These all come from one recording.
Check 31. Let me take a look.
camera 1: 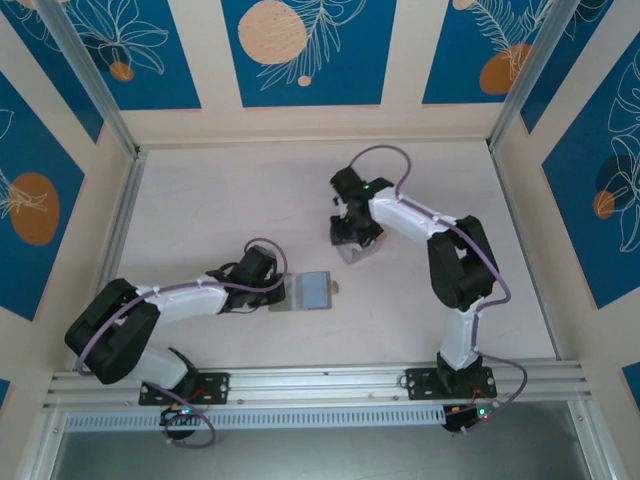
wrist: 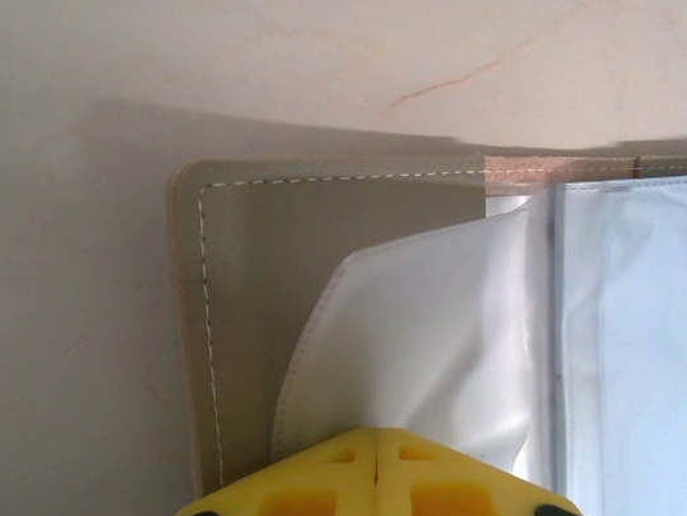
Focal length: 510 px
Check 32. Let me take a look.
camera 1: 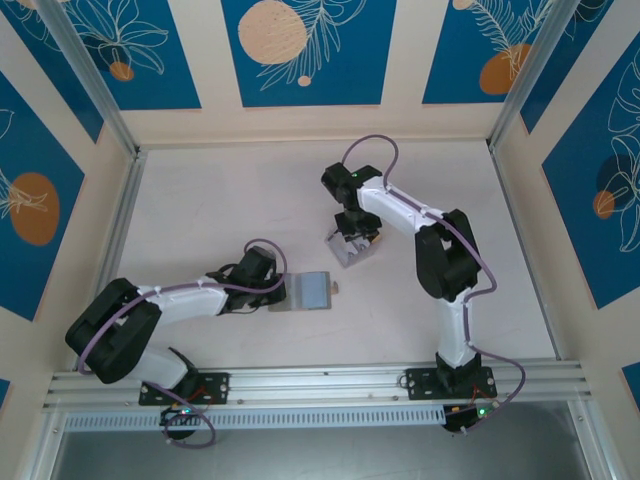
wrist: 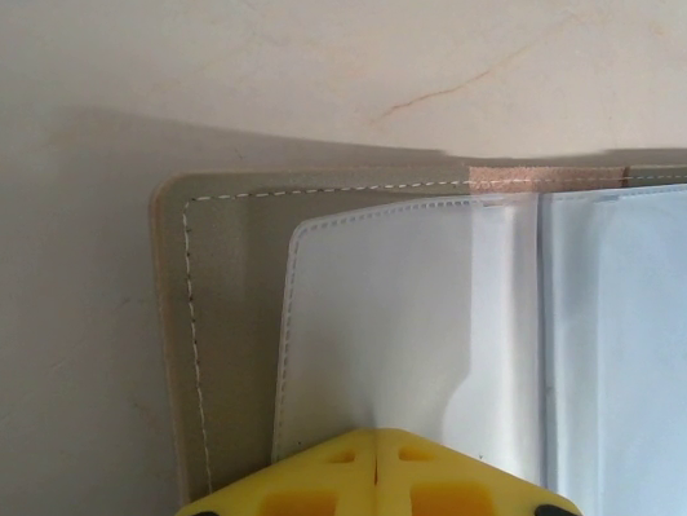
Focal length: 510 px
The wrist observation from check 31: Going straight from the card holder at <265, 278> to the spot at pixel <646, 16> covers 106 mm.
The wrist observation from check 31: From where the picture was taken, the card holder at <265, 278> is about 84 mm away.
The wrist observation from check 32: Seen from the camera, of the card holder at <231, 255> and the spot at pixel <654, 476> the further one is the spot at pixel <654, 476>.
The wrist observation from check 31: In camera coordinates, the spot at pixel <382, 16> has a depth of 90 mm.
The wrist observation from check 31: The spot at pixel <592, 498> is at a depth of 114 mm.
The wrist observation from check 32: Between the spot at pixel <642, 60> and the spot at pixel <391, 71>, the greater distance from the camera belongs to the spot at pixel <642, 60>.
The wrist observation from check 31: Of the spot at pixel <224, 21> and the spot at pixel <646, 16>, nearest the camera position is the spot at pixel <224, 21>.
